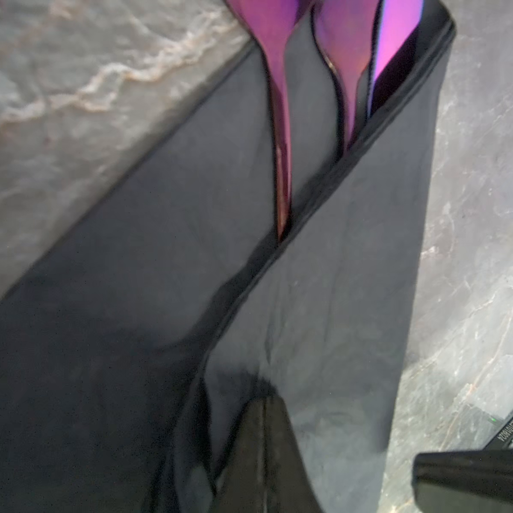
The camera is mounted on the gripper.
axial distance tip to the purple spoon at (272, 18): 0.023 m
fingertip line-up move for the purple spoon at (272, 18): 0.004 m right / 0.103 m up
